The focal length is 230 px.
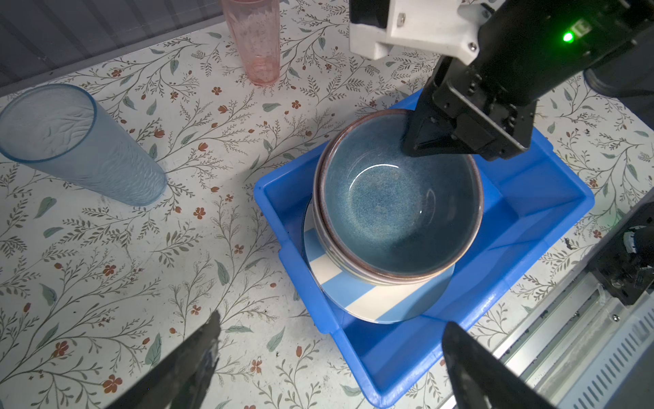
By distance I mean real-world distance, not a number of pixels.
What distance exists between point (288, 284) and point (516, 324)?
33.1cm

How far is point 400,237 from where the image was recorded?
0.827 feet

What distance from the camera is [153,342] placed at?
0.28 metres

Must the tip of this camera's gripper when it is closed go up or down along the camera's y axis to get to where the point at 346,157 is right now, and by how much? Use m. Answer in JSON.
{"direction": "up", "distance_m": 0.095}

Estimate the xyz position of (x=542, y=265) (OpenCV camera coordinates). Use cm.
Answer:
(33.7, 9.0, 35.9)

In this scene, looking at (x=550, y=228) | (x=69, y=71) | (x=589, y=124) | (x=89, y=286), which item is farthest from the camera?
(x=589, y=124)

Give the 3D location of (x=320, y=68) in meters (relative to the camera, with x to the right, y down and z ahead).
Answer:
(-0.013, -0.247, 0.447)

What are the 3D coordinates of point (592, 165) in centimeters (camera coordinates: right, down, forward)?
(49.3, -6.8, 42.6)

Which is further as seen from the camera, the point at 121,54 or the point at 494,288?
the point at 121,54

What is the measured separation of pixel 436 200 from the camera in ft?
0.80

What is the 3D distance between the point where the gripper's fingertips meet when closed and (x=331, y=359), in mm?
243

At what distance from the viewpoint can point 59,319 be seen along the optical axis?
28.4cm

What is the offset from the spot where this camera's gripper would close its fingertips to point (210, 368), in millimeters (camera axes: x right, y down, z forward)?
(-45, 10, -4)

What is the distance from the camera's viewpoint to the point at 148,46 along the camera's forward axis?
1.430ft

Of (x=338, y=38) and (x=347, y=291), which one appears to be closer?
(x=347, y=291)

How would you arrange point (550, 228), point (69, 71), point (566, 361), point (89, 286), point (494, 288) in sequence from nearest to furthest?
point (494, 288), point (550, 228), point (89, 286), point (566, 361), point (69, 71)

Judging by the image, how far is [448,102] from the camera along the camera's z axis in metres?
0.15

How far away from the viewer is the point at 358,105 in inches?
16.79

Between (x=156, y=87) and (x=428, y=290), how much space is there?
1.727 ft

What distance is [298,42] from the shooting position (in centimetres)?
46.2

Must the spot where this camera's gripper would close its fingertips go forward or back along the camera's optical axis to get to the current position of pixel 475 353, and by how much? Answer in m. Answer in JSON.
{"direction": "back", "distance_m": 0.019}

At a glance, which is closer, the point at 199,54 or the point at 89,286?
the point at 89,286

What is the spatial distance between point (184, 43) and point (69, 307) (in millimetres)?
436

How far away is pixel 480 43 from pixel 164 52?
51.6 centimetres

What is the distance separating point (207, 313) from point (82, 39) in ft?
1.65

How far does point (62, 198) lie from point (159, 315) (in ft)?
0.72

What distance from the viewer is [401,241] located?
0.25 m
